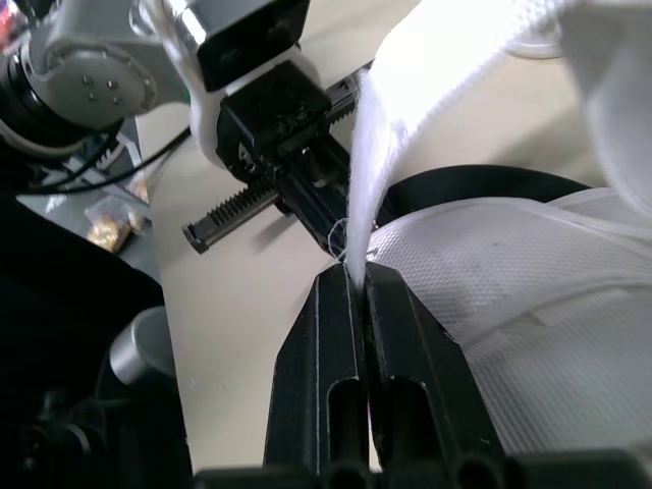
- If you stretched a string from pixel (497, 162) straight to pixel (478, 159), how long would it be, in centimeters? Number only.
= 0.9
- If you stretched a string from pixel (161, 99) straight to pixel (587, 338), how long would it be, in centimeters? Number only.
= 22.0
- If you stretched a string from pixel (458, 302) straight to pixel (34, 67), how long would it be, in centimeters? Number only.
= 23.0
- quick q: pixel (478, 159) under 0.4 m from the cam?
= yes
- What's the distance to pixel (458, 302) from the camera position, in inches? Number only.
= 4.1
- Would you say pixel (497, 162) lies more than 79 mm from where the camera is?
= yes
